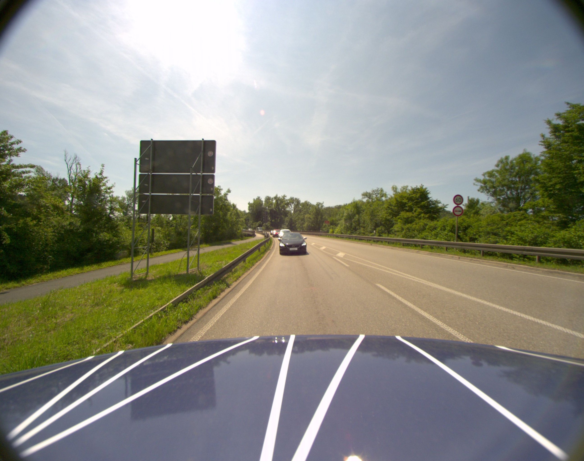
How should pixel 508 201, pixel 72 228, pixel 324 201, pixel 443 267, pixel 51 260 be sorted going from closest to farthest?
pixel 443 267, pixel 51 260, pixel 72 228, pixel 508 201, pixel 324 201

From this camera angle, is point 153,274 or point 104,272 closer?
point 153,274

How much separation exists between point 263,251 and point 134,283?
8864mm

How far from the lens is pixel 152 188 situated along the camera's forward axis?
25.6 ft

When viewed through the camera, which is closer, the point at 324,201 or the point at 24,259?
the point at 24,259

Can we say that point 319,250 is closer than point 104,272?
No

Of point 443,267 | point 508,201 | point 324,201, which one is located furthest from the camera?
point 324,201

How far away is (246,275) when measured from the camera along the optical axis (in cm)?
756

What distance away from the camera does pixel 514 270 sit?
7.21 m

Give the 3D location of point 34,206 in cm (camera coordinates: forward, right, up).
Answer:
(926, -1170, 119)

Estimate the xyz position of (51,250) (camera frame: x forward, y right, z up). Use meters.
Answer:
(9.65, -11.36, -0.82)

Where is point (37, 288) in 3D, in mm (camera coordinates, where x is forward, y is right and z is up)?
(7825, -9753, -2103)

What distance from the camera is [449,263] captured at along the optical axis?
9353 millimetres

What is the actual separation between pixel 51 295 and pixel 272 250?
39.8 ft

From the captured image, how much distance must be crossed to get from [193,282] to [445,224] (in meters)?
16.9

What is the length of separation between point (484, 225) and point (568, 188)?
3.52 meters

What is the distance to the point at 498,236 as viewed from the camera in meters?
11.3

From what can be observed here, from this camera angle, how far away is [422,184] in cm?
2299

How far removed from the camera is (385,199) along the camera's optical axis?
2701cm

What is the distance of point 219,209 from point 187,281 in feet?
63.2

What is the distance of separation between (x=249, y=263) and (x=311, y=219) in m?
61.0

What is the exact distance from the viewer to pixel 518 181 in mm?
31154

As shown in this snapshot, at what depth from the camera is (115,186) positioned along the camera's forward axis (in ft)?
42.6
